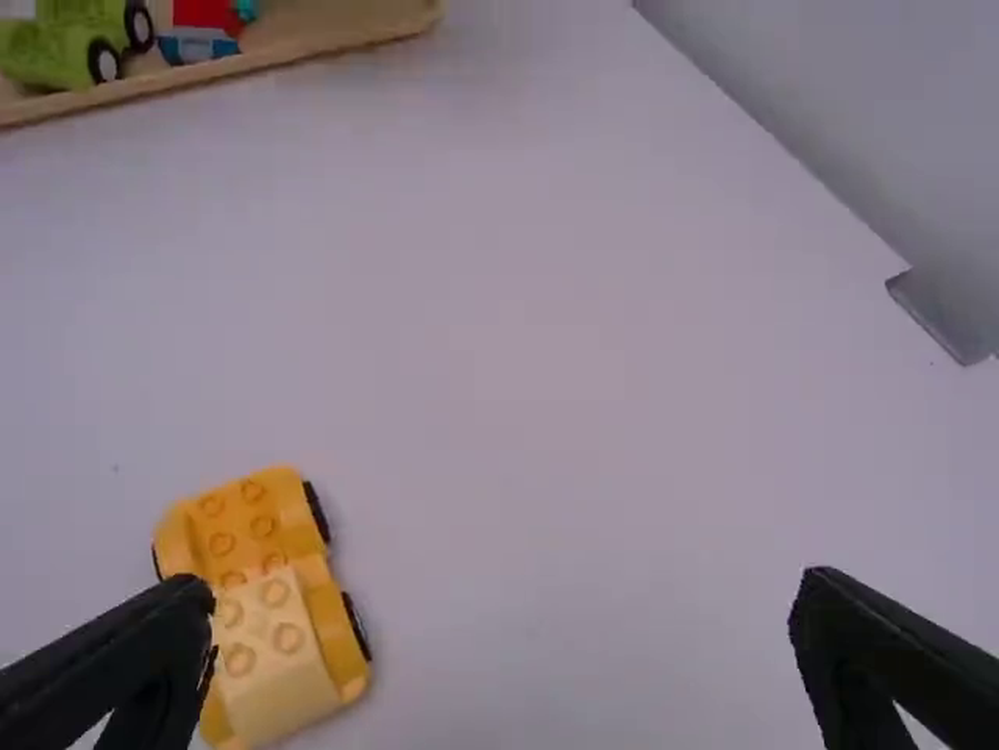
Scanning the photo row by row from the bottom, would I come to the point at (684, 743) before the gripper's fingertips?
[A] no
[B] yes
[B]

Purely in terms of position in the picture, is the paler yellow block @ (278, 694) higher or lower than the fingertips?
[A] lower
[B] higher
[A]

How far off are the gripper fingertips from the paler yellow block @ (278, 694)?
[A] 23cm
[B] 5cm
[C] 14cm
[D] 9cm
[C]

